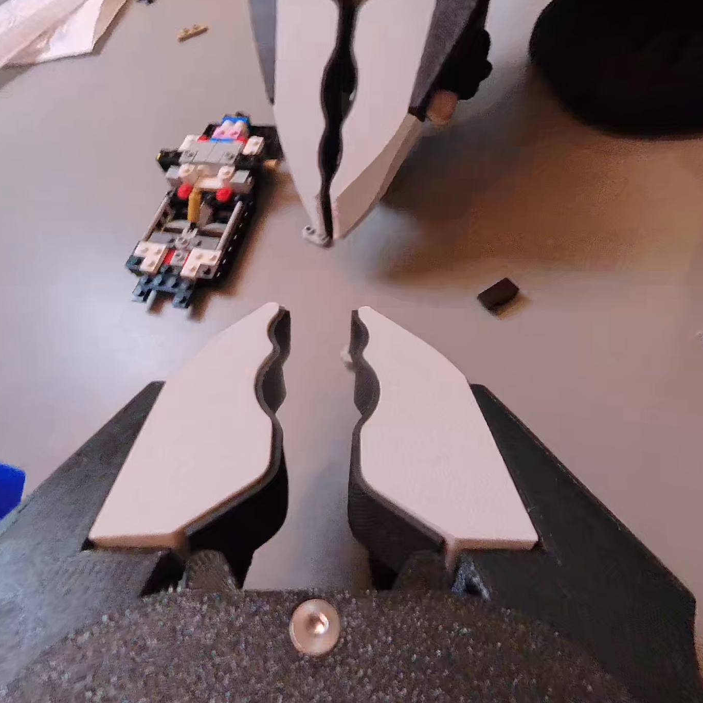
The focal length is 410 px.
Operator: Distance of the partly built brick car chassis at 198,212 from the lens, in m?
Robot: 0.208 m
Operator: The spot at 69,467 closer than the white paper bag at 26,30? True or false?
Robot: true
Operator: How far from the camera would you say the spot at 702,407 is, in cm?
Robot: 16.0 cm
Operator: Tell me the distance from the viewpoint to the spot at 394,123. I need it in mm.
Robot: 150 mm
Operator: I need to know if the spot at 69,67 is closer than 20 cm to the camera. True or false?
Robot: false
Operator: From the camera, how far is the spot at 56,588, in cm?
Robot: 5.3 cm
